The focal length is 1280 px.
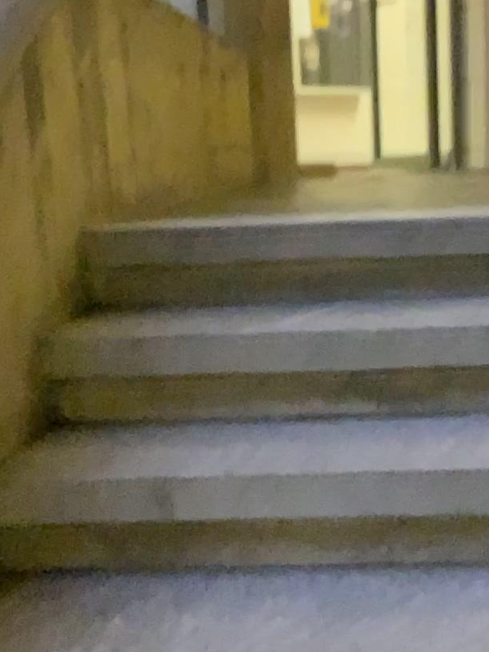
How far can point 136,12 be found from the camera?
116 inches

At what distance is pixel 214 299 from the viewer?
2.28 m

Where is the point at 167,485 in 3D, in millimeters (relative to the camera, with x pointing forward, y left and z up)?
(1798, 108, -223)

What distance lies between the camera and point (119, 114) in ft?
9.03

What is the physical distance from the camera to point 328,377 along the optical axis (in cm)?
206

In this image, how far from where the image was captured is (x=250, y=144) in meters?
4.59

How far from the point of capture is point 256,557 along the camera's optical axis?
182cm

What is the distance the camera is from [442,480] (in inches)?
68.6

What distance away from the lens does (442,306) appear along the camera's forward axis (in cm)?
219

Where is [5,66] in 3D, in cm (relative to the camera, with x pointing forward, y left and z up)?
(211, 38, 41)

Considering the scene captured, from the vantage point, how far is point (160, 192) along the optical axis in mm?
3140

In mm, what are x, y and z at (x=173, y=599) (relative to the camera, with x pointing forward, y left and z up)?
(1710, 96, -365)
